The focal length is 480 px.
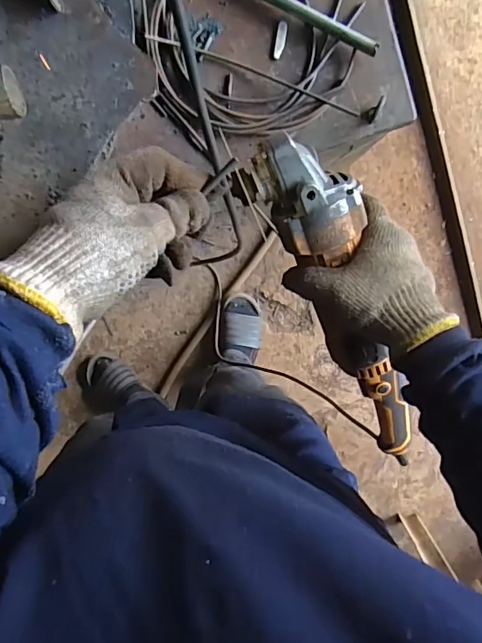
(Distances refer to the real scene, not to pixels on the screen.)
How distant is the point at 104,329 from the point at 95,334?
0.122 ft

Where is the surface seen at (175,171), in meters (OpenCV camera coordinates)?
(-0.044, -0.102, 0.326)

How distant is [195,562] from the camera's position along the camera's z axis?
0.695 ft

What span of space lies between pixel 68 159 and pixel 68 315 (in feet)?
0.488

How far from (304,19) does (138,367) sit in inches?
34.01

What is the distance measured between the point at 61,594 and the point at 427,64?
134.7 cm

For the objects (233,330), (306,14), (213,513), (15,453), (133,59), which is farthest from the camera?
(233,330)

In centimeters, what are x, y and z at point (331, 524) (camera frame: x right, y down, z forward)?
(4.3, 9.7, 22.9)

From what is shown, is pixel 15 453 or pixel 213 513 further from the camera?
pixel 15 453

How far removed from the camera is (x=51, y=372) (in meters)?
0.273

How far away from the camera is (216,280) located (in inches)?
47.98

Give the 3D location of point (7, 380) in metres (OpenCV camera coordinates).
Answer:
(-0.121, 0.030, 0.254)

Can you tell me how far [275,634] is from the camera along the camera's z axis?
0.581 ft

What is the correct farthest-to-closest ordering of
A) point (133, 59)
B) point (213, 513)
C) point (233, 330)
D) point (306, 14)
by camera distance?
point (233, 330) → point (306, 14) → point (133, 59) → point (213, 513)

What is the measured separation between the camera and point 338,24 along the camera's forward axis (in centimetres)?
63.8

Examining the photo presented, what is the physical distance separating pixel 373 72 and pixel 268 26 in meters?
0.161

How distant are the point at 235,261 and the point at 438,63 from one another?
28.37 inches

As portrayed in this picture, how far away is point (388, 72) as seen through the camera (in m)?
0.669

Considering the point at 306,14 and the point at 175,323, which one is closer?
the point at 306,14

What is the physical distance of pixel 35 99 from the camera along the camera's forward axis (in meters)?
0.363

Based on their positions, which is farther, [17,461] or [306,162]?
[306,162]

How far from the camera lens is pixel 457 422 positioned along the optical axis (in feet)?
1.133

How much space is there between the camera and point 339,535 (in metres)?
0.221
